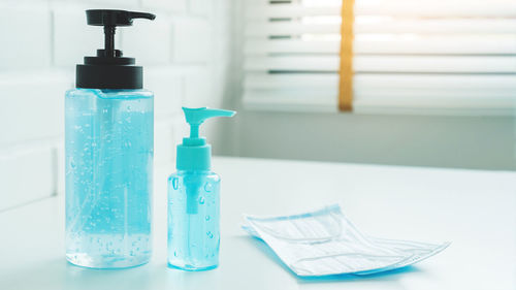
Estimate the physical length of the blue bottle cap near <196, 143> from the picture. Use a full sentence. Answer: The estimated length of the blue bottle cap near <196, 143> is 2.0 in.
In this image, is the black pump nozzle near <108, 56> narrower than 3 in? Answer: Yes
